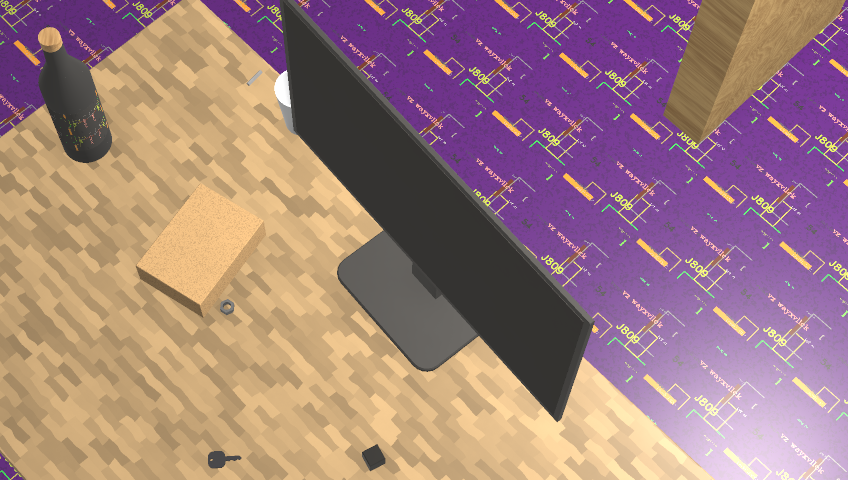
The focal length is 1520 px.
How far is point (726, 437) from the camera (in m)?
2.902
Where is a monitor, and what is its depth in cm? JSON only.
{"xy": [428, 233], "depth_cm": 205.1}
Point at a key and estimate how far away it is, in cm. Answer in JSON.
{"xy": [219, 459], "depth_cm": 214.7}
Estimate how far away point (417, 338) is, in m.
2.224
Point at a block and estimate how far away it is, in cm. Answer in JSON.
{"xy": [373, 457], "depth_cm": 213.2}
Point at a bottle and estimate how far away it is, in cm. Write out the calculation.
Position in the image: (72, 101)
Endpoints: (45, 102), (94, 86)
Size in pixels = √((94 - 45)² + (102 - 86)²) = 52 px
Real size ≈ 7.4 cm
Distance = focal length × real size / size in pixels = 1520 × 7.4 / 52 = 216.3 cm
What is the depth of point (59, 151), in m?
2.350
